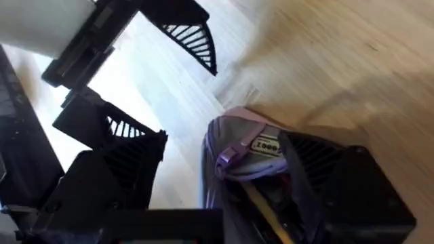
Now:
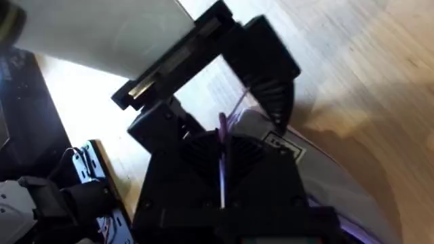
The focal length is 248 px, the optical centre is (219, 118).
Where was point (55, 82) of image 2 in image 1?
[45, 113]
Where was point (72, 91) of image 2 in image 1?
hidden
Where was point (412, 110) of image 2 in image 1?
[379, 95]
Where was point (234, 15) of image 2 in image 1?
hidden
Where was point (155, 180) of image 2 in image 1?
on the gripper
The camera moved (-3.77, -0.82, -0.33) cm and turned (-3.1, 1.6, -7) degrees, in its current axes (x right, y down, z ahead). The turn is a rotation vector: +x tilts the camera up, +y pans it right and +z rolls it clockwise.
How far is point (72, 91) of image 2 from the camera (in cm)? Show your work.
Match in image 1: hidden, so can't triangulate
Depth ≈ 48.7 cm
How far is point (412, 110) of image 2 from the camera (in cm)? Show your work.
Match in image 1: (379, 95)
Lens distortion: small
Without the rotation = (379, 95) rotated by (3.1, -1.6, 7) degrees = (372, 101)
Parallax in x = 372 - 412 = -40 px
Pixels from centre = 372 - 219 = 153 px
Depth = (focal length × move right - pixels from centre × move ahead) / parallax = (248 × (-3.77) - 153 × (-0.33)) / (-40) = (-934.96 - (-50.49)) / (-40) = -884.47 / (-40) = 22.1 cm
